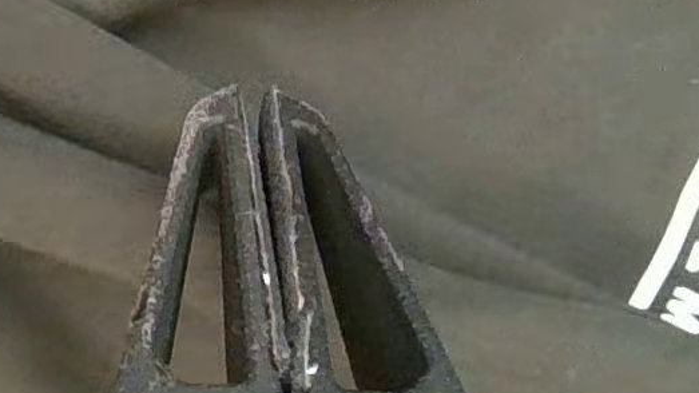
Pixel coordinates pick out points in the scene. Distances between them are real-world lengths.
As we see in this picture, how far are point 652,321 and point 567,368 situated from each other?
0.048ft

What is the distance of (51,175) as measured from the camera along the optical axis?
12.9cm

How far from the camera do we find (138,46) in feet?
0.461

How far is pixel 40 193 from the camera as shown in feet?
0.423

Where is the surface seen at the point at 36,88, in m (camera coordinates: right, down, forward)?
(-0.050, -0.017, 0.131)

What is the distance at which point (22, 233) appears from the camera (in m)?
0.130

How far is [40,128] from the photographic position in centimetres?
13.5

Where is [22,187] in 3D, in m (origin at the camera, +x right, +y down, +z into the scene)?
(-0.051, -0.001, 0.129)

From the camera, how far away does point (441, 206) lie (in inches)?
5.58

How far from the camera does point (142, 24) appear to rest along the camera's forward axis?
0.140 meters

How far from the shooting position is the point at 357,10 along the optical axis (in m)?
0.141

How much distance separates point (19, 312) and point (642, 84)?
106 mm

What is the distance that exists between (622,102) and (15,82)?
96 millimetres

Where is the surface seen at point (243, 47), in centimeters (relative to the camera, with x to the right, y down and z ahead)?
(-1.8, -2.5, 14.1)

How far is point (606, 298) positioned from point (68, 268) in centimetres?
8.5

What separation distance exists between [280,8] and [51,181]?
47 mm

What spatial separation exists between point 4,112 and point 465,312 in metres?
0.079

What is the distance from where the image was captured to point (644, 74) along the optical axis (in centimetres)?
14.3
